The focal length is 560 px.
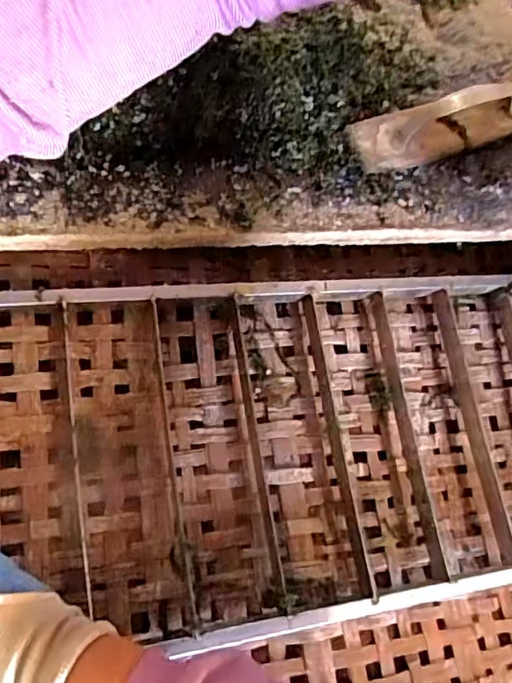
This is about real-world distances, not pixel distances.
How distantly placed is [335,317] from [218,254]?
11.1cm

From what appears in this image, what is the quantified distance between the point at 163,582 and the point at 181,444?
9.4 cm

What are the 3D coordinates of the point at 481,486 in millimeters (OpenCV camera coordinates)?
(186, 121, 477)

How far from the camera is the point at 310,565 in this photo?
1.328 ft

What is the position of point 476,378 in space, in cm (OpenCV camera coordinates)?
(19.2, 3.3, 50.5)

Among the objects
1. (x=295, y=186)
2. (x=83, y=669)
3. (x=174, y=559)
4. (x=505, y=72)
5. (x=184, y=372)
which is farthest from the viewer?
(x=505, y=72)

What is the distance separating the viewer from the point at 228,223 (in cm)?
42.9

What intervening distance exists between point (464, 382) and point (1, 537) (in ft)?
1.266

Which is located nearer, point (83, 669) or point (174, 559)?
point (83, 669)

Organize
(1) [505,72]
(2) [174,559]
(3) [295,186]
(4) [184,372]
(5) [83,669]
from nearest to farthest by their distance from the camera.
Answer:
(5) [83,669], (2) [174,559], (4) [184,372], (3) [295,186], (1) [505,72]

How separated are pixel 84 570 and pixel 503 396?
14.87 inches

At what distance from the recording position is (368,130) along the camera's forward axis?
48.6 centimetres

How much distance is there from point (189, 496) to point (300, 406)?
11.2 centimetres

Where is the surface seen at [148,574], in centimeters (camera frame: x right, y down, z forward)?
(-7.3, 15.7, 36.9)

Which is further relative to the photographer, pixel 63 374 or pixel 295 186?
pixel 295 186

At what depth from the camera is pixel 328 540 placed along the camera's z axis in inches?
16.41

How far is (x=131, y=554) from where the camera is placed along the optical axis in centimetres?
37.0

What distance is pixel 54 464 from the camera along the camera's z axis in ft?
1.210

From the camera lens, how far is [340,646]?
394 millimetres

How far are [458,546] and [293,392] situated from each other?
181 mm

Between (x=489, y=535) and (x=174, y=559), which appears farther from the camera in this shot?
(x=489, y=535)

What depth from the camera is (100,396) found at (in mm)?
394

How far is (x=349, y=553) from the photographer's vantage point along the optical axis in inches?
16.55
